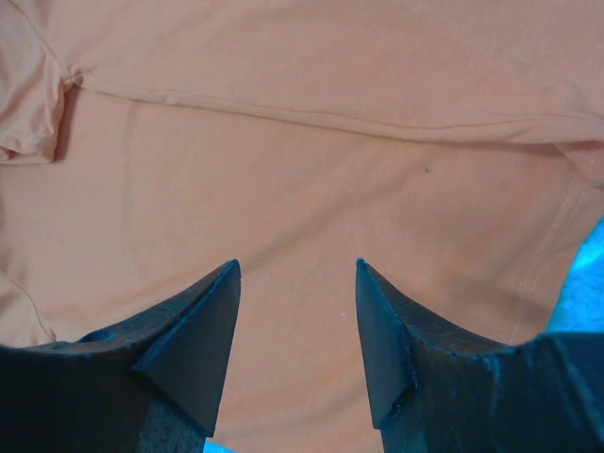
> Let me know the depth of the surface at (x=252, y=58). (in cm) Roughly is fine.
25 centimetres
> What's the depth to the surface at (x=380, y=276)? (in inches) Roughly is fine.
5 inches
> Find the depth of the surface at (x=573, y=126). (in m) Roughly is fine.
0.18 metres
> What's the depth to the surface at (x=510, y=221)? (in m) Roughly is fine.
0.20 metres
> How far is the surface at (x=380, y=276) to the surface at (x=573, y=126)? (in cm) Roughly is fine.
13 centimetres
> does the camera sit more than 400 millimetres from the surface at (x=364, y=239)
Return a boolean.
false
